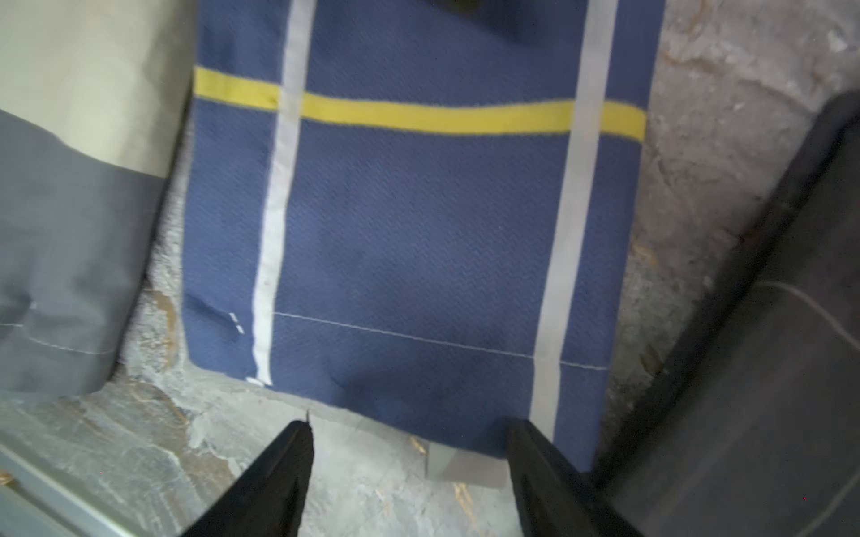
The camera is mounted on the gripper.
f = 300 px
### What two moves in the plane perpendicular to the gripper's axis would put the TCP in line with the cloth at pixel 410,204? Answer in a sentence.
Adjust 0.4 centimetres left and 6.0 centimetres up.

